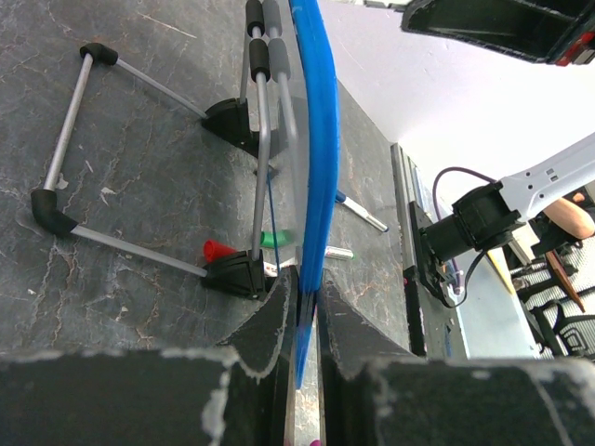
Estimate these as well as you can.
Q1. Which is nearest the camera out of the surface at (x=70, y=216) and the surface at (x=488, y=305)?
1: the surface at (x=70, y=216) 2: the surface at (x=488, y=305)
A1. 1

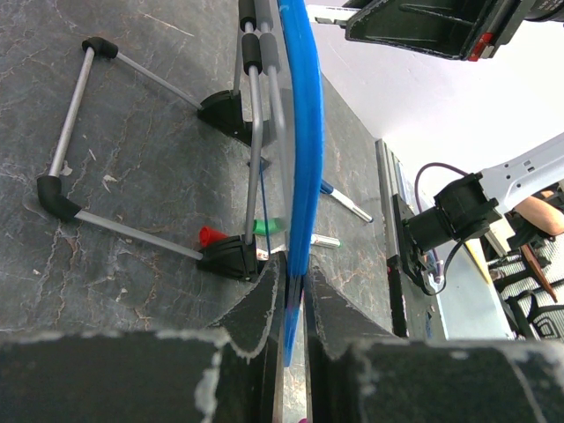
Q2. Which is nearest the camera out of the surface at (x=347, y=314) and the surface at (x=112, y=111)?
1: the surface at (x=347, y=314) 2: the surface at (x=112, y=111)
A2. 1

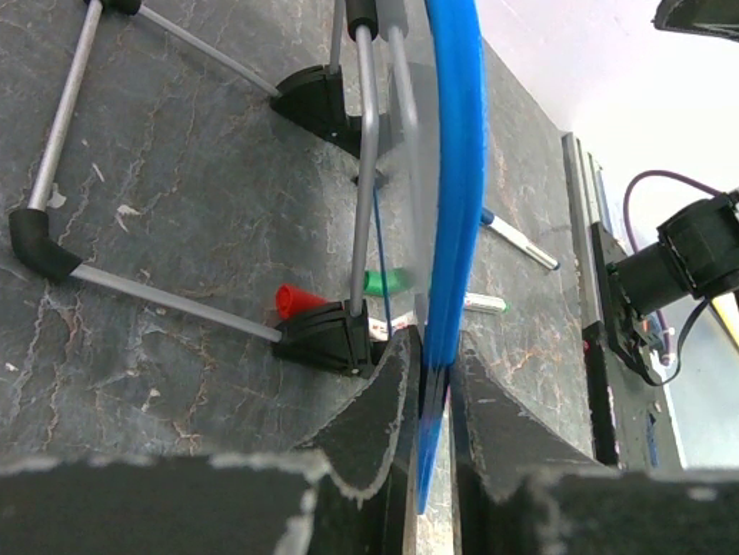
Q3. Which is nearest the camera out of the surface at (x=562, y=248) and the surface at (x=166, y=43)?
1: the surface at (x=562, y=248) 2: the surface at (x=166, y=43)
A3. 2

